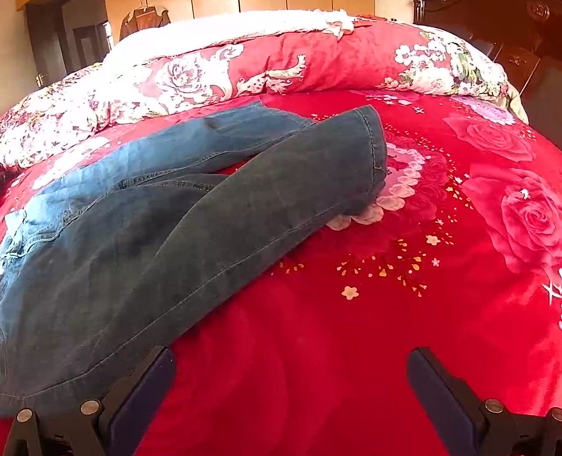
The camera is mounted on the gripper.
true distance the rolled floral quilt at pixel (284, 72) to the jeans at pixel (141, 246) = 50.4 cm.
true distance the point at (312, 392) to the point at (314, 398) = 0.4 cm.
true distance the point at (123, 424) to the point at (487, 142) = 61.2 cm.
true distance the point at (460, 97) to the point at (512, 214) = 62.7 cm.
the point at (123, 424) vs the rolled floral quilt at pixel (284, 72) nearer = The point at (123, 424).
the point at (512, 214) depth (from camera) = 24.9 cm.
